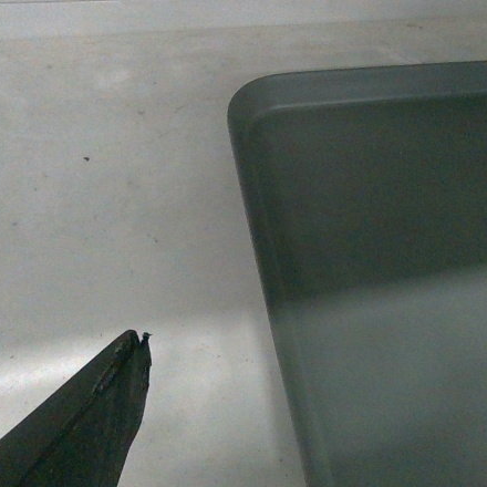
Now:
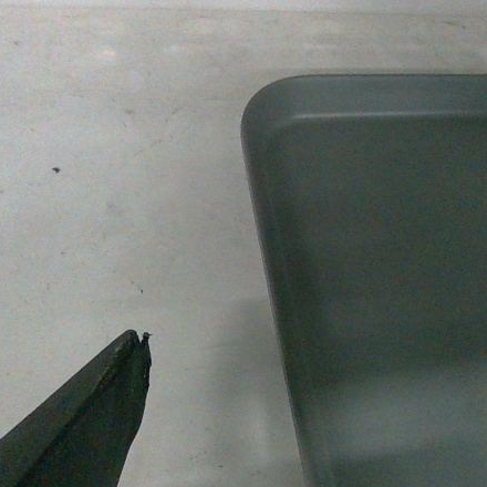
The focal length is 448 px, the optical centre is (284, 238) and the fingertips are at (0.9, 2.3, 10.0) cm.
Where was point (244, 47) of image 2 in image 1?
[231, 57]
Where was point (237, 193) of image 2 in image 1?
[228, 169]
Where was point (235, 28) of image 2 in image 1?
[223, 42]
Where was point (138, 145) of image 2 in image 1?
[149, 137]
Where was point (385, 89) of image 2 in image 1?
[347, 81]
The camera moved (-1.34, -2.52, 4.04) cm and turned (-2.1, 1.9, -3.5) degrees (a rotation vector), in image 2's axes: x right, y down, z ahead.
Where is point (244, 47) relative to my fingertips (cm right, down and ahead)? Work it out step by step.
Same point in image 1: (231, 57)
Lens distortion: small
Without the rotation = (231, 57) rotated by (2.1, -1.9, 3.5) degrees = (227, 33)
Parallax in x = 227 - 244 = -17 px
Pixels from centre = 227 - 284 = -57 px
Depth = (focal length × move right - pixels from centre × move ahead) / parallax = (448 × (-1.34) - (-57) × 4.04) / (-17) = (-600.32 - (-230.28)) / (-17) = -370.04 / (-17) = 21.8 cm
Right of the camera = (x - centre x) × depth / focal length = (244 - 284) × 21.8 / 448 = -1.9 cm
Down from the camera = (y - centre y) × depth / focal length = (47 - 238) × 21.8 / 448 = -9.3 cm
Offset = (right, down, depth) - fingertips = (-1.9, -9.3, 21.8) - (0.9, 2.3, 10.0) = (-2.8, -11.6, 11.8) cm
Between the fingers? no
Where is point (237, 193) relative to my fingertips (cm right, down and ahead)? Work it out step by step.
Same point in image 1: (228, 169)
Lens distortion: small
Without the rotation = (228, 169) rotated by (2.1, -1.9, 3.5) degrees = (217, 148)
Parallax in y = 148 - 193 = -45 px
Pixels from centre = 148 - 238 = -90 px
Depth = (focal length × move down - pixels from centre × move ahead) / parallax = (448 × (-2.52) - (-90) × 4.04) / (-45) = (-1128.96 - (-363.6)) / (-45) = -765.36 / (-45) = 17.0 cm
Right of the camera = (x - centre x) × depth / focal length = (237 - 284) × 17.0 / 448 = -1.8 cm
Down from the camera = (y - centre y) × depth / focal length = (193 - 238) × 17.0 / 448 = -1.7 cm
Offset = (right, down, depth) - fingertips = (-1.8, -1.7, 17.0) - (0.9, 2.3, 10.0) = (-2.7, -4.0, 7.0) cm
Between the fingers? no
